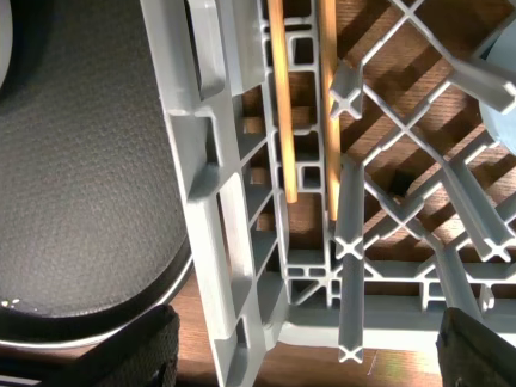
Q1. Work out how far left or right the chopsticks seen at (x=282, y=90) is from the claw. Use centimeters.
A1. left by 1.3

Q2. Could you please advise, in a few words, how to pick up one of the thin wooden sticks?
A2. Grip it gently and lift it clear of the rack

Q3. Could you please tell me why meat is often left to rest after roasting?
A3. Resting lets the juices settle, so the meat stays moist when it is cut.

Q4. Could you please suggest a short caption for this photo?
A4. Dish rack beside a dark pan

Q5. The chopsticks seen at (x=282, y=90): still ahead of the fingertips after they advance 30 centimeters in the direction they face?
A5. Nope

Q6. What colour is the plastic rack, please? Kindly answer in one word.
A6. Grey

